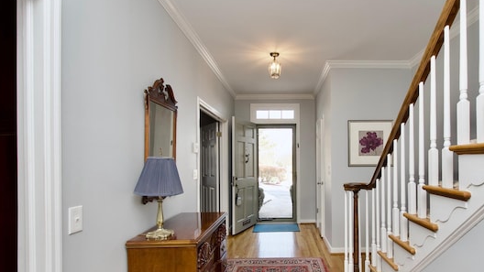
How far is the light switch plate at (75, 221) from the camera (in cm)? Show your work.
Endpoints: (75, 206), (75, 233)
Physical size: about 12.4 cm
Apparent size = 233 - 206 = 27 px
Focal length: about 270 px
Depth = focal length * physical size / apparent size = 270 * 12.4 / 27 = 124.0 cm
